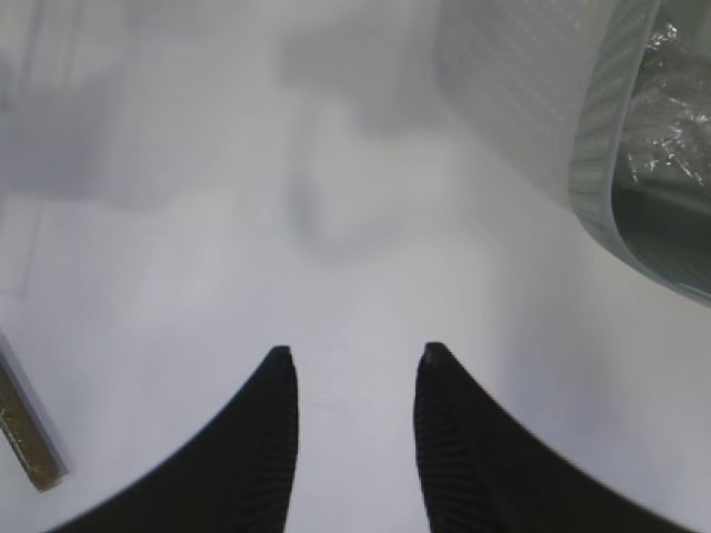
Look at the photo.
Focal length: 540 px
> How far away from the viewer does the plastic sheet at pixel column 667, row 123 sit?
A: 24.4 centimeters B: 62.5 centimeters C: 39.0 centimeters
A: 24.4 centimeters
> i need the depth for the point at column 447, row 123
A: 16.3 centimeters B: 28.5 centimeters
B: 28.5 centimeters
> Are the camera and the point at column 201, row 87 separated by more than 21 centimeters?
A: No B: Yes
B: Yes
> The point at column 152, row 210 is how far from the camera?
A: 30.3 centimeters B: 15.6 centimeters
A: 30.3 centimeters
> How much distance lies between the point at column 447, row 123 and the plastic sheet at pixel column 667, row 123, point to point?
A: 10.0 centimeters B: 6.1 centimeters
A: 10.0 centimeters
> If I drew a straight line from the point at column 284, row 166 to the point at column 152, row 210, how long would it be?
A: 7.8 centimeters B: 3.8 centimeters
A: 7.8 centimeters
> Distance of the point at column 284, row 166 from the lens?
A: 97.4 centimeters B: 53.6 centimeters C: 29.5 centimeters
C: 29.5 centimeters
> Quick one: depth of the point at column 487, row 23?
A: 27.8 centimeters B: 61.0 centimeters
A: 27.8 centimeters
